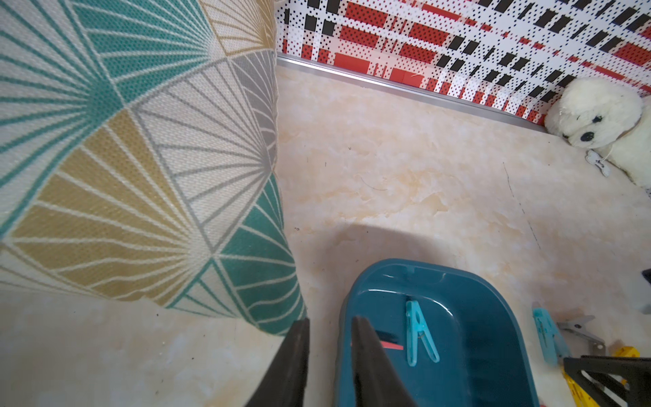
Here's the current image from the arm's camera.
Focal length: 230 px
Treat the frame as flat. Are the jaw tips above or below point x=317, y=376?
above

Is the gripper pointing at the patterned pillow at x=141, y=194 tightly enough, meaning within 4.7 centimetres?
no

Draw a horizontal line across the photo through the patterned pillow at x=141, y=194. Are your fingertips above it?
no

